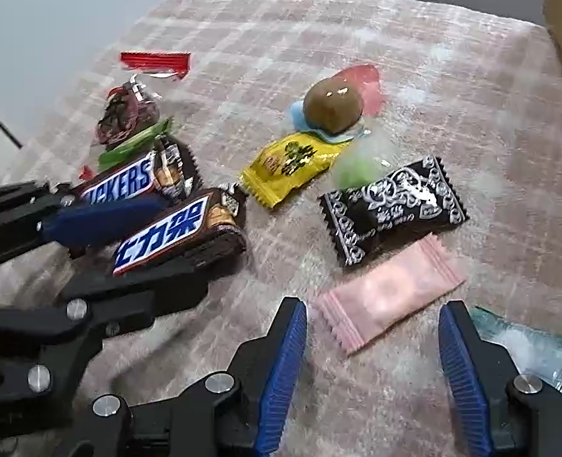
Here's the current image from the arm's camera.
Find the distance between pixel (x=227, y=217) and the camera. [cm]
Its depth is about 14.8 centimeters.
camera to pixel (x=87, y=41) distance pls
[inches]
Its depth is about 12.3 inches.
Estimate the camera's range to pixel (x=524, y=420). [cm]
The camera is 6.0 centimeters from pixel (x=524, y=420).
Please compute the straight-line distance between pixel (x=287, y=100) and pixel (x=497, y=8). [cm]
Approximately 54.0 centimeters.
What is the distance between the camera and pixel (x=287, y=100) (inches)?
Estimated at 7.6 inches.
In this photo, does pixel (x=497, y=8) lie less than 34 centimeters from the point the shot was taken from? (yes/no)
No.
